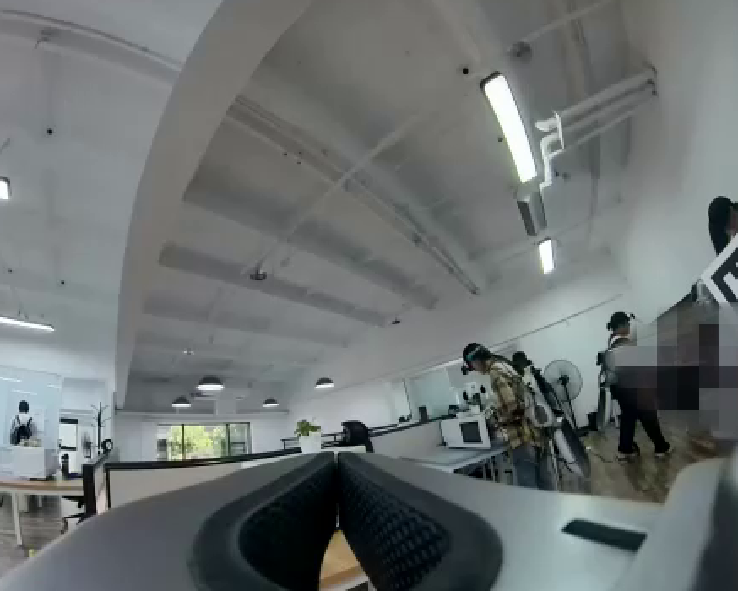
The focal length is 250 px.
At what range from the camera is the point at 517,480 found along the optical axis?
1.396 m

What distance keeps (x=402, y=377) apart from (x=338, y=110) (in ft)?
17.567

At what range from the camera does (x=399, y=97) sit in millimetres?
1875

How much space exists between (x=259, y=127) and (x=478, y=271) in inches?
172.42

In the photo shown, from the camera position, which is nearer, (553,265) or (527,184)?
(527,184)

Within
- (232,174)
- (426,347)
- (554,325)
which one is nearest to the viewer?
(232,174)

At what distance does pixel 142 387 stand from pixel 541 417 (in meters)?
7.066

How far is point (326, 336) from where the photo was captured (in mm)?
6266

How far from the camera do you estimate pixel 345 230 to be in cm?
343.6

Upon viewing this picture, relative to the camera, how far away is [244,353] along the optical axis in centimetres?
542.9

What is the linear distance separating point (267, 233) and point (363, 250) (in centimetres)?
151.6

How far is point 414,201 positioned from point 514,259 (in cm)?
268.2

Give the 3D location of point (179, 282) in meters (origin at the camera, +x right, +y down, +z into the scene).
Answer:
(-2.958, -0.278, 3.391)

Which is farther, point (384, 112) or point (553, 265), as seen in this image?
point (553, 265)

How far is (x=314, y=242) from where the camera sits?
3.476 m

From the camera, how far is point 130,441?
11.458 feet

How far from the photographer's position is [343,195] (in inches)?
113.34

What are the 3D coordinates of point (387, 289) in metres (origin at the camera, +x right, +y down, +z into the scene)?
(0.350, -0.114, 4.819)

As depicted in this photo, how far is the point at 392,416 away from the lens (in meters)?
5.502

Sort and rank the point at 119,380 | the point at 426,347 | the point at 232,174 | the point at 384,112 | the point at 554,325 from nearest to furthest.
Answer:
1. the point at 384,112
2. the point at 232,174
3. the point at 119,380
4. the point at 554,325
5. the point at 426,347

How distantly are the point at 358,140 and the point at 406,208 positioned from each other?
1095 mm

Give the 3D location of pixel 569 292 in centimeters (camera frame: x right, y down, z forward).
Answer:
(387.7, -14.6, 438.3)

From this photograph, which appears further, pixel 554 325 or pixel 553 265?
pixel 554 325
